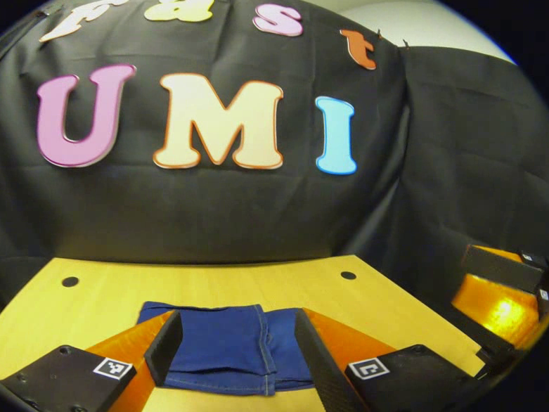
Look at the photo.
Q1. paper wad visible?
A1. no

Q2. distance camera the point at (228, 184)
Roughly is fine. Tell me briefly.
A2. Roughly 54 centimeters.

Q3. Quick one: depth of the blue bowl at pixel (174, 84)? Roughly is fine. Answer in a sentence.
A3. I can't find the blue bowl in this picture.

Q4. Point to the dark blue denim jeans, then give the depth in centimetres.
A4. (228, 349), 27 centimeters

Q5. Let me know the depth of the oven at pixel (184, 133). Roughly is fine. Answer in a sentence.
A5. I don't see any oven in this image.

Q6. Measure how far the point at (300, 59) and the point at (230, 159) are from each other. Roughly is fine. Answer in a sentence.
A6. I get 41 centimeters.

